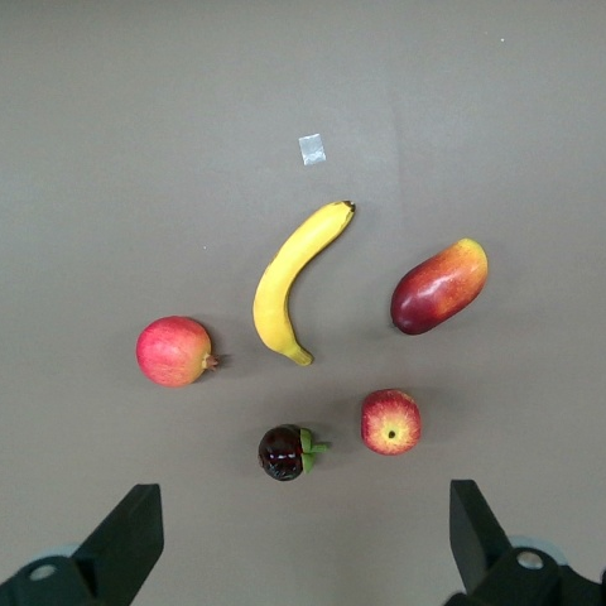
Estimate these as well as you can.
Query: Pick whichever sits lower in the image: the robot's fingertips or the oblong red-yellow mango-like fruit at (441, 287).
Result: The robot's fingertips
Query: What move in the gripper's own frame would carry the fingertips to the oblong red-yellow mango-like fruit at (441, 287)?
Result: Right 11.1 centimeters; up 5.5 centimeters; forward 33.2 centimeters
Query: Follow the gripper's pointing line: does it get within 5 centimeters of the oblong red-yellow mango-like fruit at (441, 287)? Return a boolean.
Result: False
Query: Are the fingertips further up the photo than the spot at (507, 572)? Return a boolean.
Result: True
